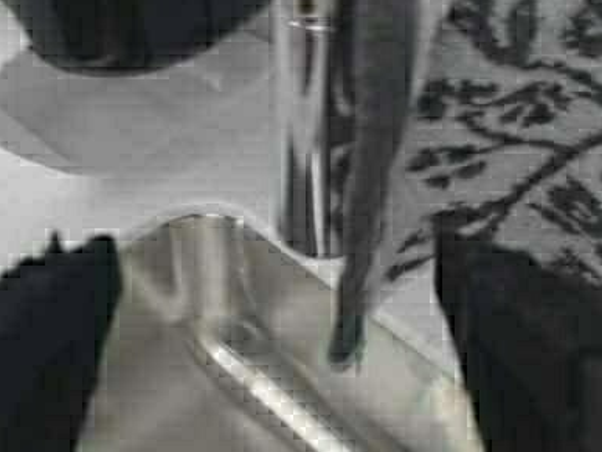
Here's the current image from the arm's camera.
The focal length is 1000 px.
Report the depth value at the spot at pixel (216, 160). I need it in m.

About 0.587 metres from the camera.

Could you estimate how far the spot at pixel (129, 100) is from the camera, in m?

Depth: 0.624 metres.

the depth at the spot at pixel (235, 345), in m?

Maybe 0.584 metres.

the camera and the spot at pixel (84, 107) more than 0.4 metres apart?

yep

